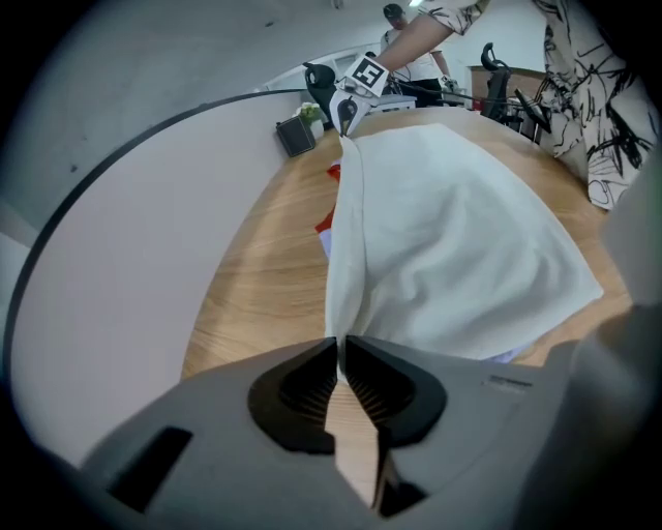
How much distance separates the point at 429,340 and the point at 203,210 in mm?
351

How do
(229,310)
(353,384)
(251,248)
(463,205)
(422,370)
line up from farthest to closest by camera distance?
1. (251,248)
2. (229,310)
3. (463,205)
4. (353,384)
5. (422,370)

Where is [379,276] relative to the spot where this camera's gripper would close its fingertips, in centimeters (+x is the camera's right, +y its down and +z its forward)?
(3.1, -4.0, 2.8)

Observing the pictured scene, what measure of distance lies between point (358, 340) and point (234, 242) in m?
0.279

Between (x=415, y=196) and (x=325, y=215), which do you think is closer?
(x=415, y=196)

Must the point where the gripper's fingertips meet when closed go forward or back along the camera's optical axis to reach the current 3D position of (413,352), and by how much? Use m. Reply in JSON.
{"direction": "back", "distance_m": 0.038}

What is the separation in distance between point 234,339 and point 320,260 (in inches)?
5.46

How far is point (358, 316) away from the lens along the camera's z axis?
12.6 cm

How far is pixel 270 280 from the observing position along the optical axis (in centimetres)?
18.6

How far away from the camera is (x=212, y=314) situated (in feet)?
0.600

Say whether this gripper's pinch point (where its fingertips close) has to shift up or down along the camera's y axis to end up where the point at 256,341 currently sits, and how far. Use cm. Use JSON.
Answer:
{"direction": "down", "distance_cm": 3.1}

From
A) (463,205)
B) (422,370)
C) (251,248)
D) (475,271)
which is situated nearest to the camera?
(422,370)

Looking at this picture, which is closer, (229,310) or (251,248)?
(229,310)

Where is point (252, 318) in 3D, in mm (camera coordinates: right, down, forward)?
(-95, 65, 161)

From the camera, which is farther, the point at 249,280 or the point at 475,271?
the point at 249,280

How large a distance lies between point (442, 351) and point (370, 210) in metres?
0.159

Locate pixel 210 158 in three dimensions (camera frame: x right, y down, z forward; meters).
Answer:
(-0.235, -0.193, 0.214)

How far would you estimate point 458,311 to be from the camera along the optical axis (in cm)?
10.7

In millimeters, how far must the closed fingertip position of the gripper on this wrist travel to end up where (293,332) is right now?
59

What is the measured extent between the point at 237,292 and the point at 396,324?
0.651 ft

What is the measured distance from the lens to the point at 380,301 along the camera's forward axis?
127 millimetres

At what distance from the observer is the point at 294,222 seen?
23.7cm

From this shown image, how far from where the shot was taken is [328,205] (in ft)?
0.763

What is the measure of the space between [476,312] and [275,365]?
0.508ft

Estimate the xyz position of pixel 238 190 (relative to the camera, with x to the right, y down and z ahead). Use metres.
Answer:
(-0.208, -0.152, 0.286)

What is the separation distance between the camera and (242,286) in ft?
0.637

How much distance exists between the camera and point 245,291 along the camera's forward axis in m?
0.187
